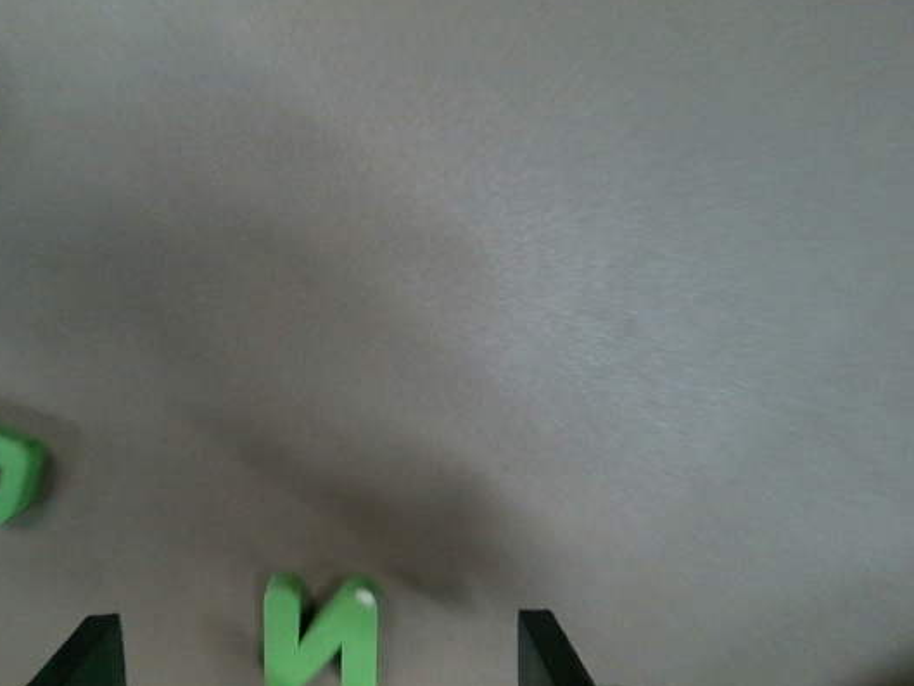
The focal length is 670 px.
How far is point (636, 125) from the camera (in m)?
0.153
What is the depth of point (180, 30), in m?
0.156
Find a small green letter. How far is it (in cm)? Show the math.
Pixel: (344, 629)
Opposite edges: (265, 637), (377, 641)
Span in pixels = √((377 − 265)² + (641 − 637)²) = 112 px
Physical span ≈ 2.9 cm
Distance from the camera = focal length × physical span ÷ span in pixels = 670 × 2.9 ÷ 112 = 17.3 cm
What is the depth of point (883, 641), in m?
0.169
